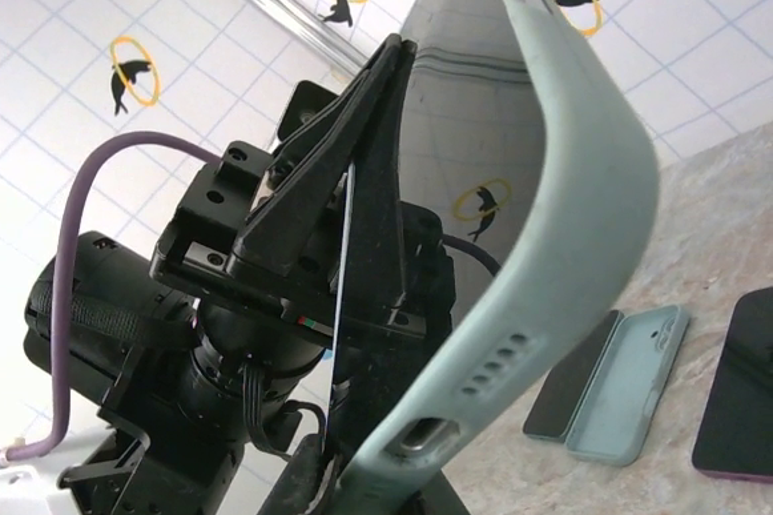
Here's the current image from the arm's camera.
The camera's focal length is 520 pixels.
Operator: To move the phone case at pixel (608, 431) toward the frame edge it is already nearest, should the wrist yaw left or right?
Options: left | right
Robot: left
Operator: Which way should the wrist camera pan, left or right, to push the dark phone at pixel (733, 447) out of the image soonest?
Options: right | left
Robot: left
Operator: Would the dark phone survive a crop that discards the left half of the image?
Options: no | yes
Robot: yes
